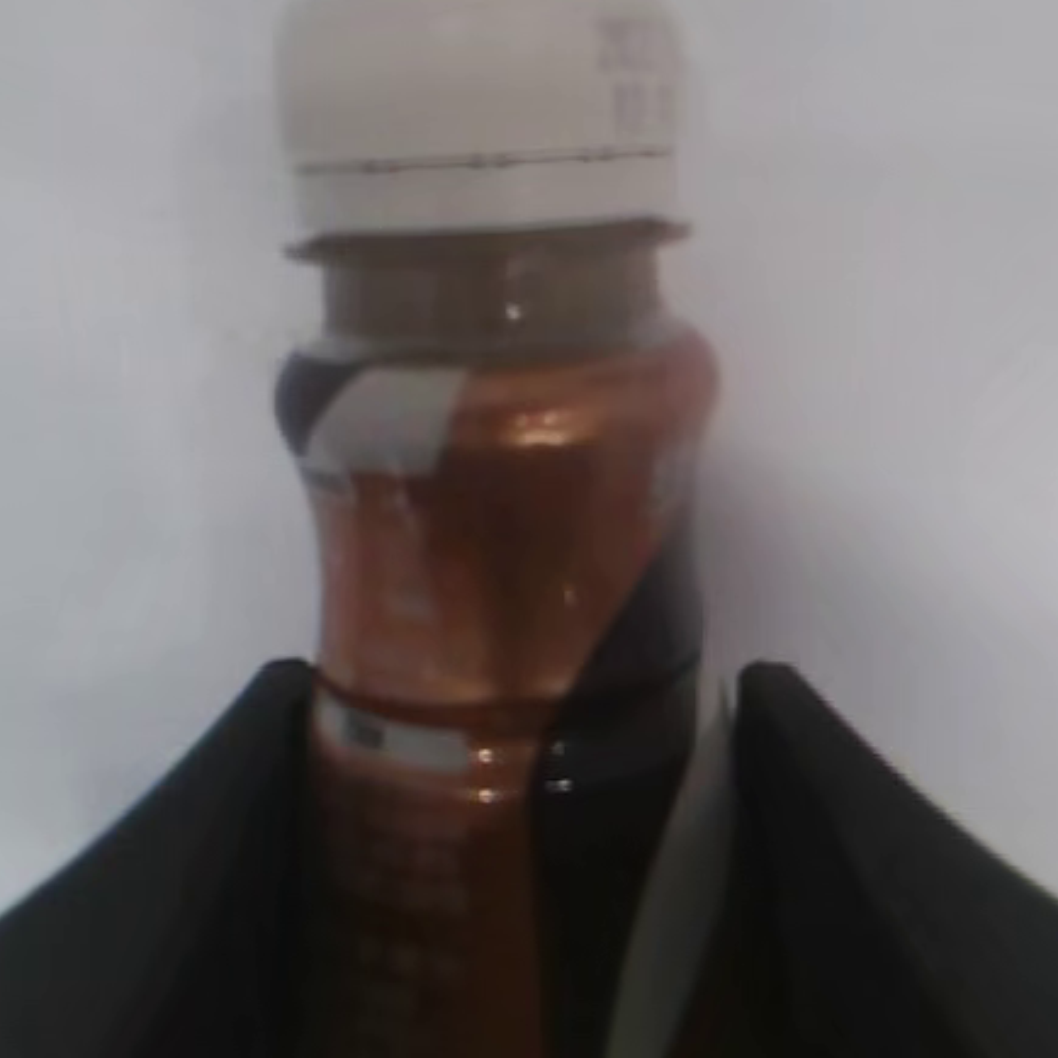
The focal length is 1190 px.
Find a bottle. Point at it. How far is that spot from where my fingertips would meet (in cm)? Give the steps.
Where the fingertips would meet: pixel (529, 749), depth: about 12.0 cm
Bottle: pixel (497, 402), depth: about 8.7 cm
Forward = object depth - fingertip depth = 8.7 - 12.0 = -3.3 cm
Right of the fingertips: about -0.3 cm
Down from the fingertips: about -3.4 cm
Straight-line distance = sqrt(forward^2 + right^2 + down^2) = sqrt((-3.3)^2 + (-0.3)^2 + (-3.4)^2) = 4.7 cm
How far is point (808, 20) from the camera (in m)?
0.121
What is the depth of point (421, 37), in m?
0.085
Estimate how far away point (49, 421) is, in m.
0.132
